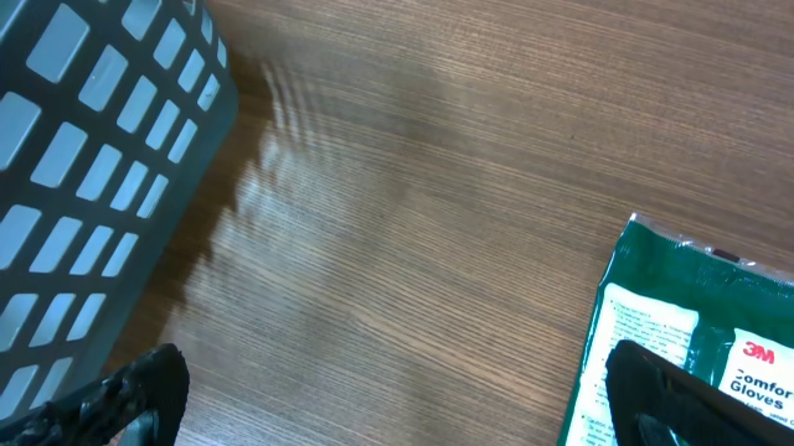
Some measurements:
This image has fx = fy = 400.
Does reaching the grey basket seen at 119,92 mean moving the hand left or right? Left
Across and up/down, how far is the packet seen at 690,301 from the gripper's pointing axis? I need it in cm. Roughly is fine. 17 centimetres right; 7 centimetres down
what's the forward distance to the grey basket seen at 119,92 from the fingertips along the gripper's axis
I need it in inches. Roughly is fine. 5 inches
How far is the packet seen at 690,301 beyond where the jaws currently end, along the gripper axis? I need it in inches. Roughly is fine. 5 inches
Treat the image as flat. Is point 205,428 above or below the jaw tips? Below
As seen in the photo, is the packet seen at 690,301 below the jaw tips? No
